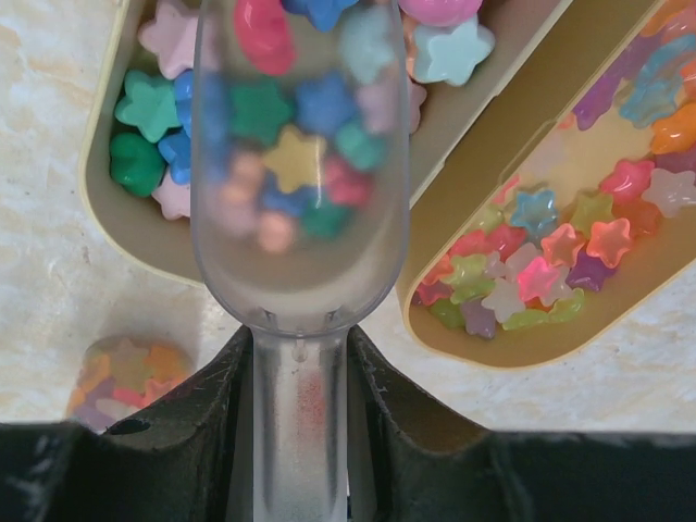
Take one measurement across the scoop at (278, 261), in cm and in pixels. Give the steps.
Physical size ≈ 5.4 cm
Edge pixels: (198, 261), (401, 261)
Size in pixels = 401 - 198 = 203 px
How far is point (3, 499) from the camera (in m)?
0.030
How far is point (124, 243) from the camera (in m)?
0.162
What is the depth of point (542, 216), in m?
0.208
